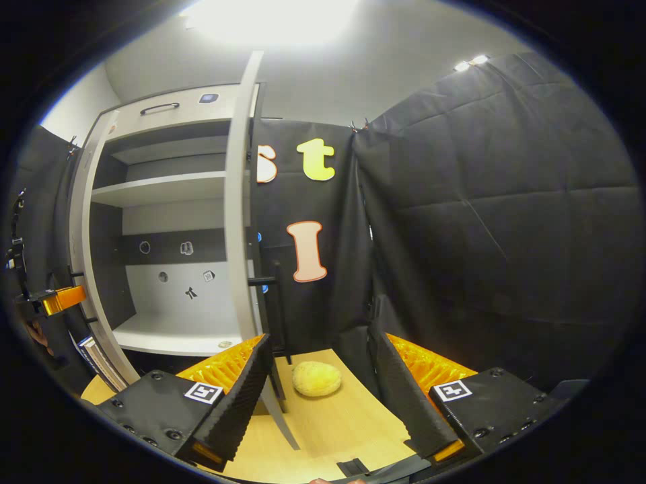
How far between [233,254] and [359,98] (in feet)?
4.73

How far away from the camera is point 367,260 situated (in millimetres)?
1027

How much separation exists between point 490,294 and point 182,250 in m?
0.96

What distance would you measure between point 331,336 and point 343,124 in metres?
1.32

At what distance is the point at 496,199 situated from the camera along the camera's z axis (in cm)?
44.4

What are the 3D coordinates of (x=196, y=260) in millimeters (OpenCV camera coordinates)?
(-407, 65, 617)

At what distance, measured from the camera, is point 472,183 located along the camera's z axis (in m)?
0.51

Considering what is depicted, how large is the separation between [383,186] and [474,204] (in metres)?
0.45

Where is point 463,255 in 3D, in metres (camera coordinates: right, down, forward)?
(0.427, 0.043, 0.564)

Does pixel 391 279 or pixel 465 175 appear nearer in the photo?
pixel 465 175

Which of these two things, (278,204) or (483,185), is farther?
(278,204)

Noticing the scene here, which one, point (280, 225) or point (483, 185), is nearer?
point (483, 185)

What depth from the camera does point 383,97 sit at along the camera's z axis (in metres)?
1.03

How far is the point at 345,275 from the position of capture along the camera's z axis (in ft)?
3.34

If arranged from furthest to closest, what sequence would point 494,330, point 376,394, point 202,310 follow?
point 376,394 → point 202,310 → point 494,330

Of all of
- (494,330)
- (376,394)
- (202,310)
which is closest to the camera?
(494,330)

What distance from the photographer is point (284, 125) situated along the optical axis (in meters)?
0.97

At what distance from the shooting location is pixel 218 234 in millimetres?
640

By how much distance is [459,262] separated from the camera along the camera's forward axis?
0.58 meters

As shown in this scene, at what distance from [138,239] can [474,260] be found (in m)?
1.08

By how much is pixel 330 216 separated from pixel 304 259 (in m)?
0.26

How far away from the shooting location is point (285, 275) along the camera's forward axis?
0.93 m

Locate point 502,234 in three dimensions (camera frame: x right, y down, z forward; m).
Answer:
(0.477, -0.027, 0.435)
